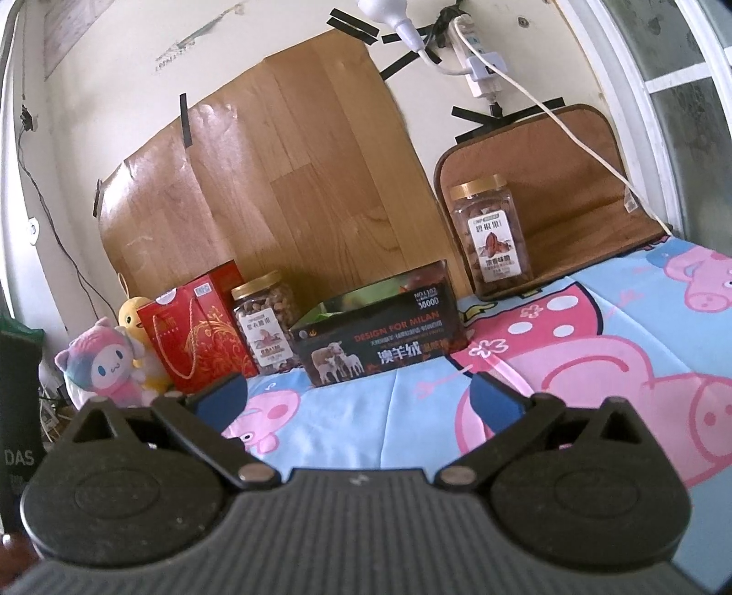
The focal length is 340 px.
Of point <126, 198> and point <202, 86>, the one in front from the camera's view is point <202, 86>.
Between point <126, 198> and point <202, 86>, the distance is 31 centimetres.
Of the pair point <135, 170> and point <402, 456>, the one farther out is point <135, 170>.
